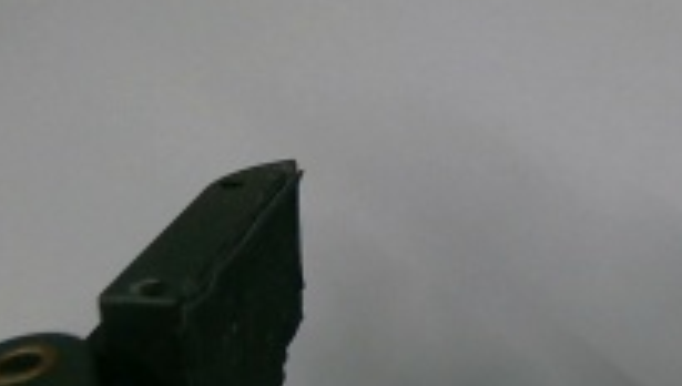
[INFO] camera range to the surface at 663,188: 14 cm
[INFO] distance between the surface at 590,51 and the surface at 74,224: 12 cm
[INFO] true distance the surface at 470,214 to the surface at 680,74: 7 cm
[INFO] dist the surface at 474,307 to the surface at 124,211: 7 cm
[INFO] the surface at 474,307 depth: 13 cm
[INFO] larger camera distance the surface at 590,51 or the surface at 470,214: the surface at 590,51
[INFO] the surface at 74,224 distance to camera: 16 cm
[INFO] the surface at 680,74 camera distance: 16 cm
